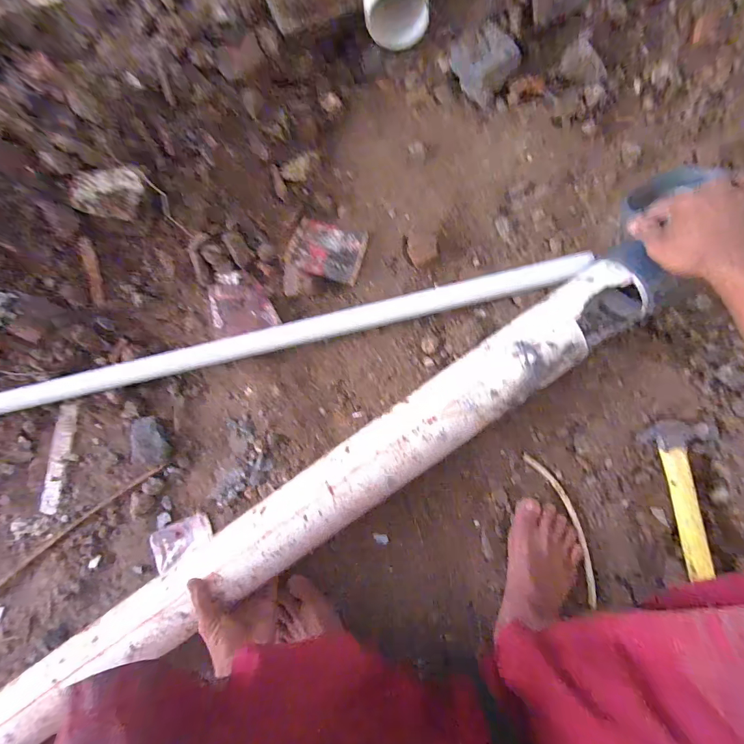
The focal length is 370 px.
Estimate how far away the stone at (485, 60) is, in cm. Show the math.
Endpoints: (510, 35), (462, 92)
Actual size ≈ 11.6 cm
Size in pixels = sqrt((510 - 462)^2 + (92 - 35)^2) = 75 px
Depth = focal length * actual size / size in pixels = 370 * 11.6 / 75 = 57.2 cm
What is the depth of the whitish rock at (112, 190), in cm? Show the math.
Endpoints: (68, 192), (145, 192)
Actual size ≈ 11.3 cm
Size in pixels = 145 - 68 = 77 px
Depth = focal length * actual size / size in pixels = 370 * 11.3 / 77 = 54.3 cm
